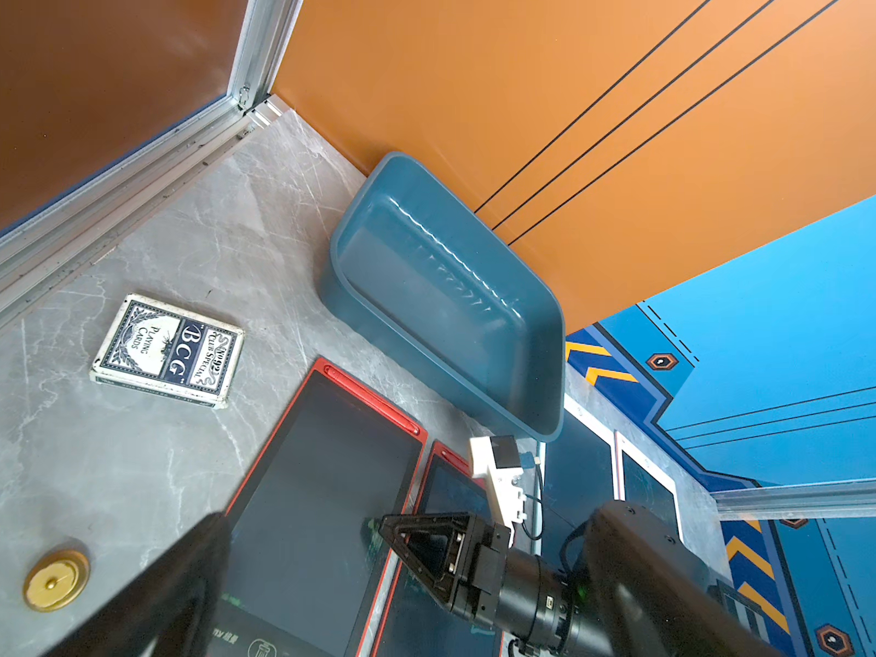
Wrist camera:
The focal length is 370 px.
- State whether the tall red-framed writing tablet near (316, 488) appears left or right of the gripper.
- Left.
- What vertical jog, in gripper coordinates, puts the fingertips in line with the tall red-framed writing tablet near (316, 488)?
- 18.2 cm down.
